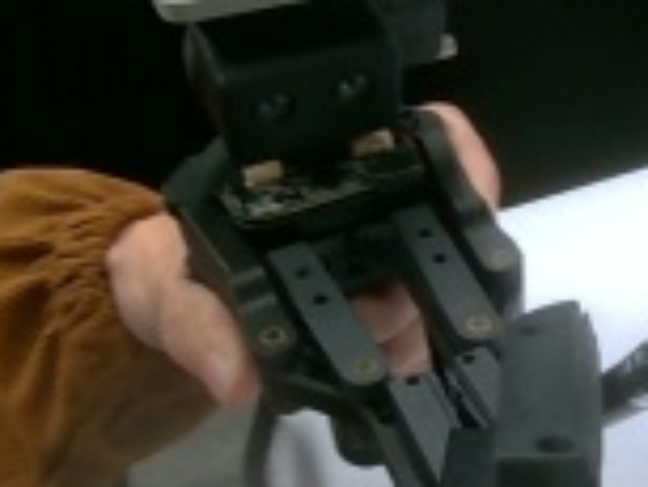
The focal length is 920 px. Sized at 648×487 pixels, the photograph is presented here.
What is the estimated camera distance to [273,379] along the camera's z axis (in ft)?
0.658

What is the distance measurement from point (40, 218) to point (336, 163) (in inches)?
5.17

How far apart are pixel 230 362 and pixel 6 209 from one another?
141 millimetres

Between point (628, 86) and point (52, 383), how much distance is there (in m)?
0.618

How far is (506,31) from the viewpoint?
0.801m

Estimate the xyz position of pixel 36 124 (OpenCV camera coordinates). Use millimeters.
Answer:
(-292, -122, 1087)

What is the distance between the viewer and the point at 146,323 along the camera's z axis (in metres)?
0.298

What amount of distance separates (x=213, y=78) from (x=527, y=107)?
64.4cm

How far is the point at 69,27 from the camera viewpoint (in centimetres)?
103.8

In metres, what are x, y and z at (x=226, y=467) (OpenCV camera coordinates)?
(-0.167, 0.407, 1.716)

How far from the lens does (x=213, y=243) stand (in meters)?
0.223

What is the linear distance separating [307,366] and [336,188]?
0.050 meters

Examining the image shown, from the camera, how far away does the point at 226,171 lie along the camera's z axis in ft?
0.787

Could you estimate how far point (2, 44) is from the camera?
3.480ft

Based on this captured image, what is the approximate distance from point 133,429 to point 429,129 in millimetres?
158

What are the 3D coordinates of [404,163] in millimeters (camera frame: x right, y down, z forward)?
(21, -20, 232)

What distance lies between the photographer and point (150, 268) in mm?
295

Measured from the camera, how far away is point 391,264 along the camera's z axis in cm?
23.4
